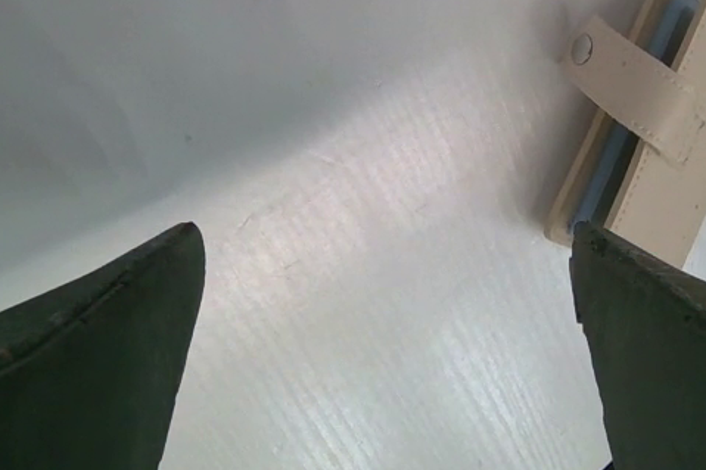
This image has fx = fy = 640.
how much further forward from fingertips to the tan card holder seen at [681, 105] 6.5 centimeters.
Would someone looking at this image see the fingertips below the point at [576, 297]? No.
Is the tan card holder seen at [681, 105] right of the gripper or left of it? Right.
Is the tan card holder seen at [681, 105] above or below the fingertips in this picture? Above.
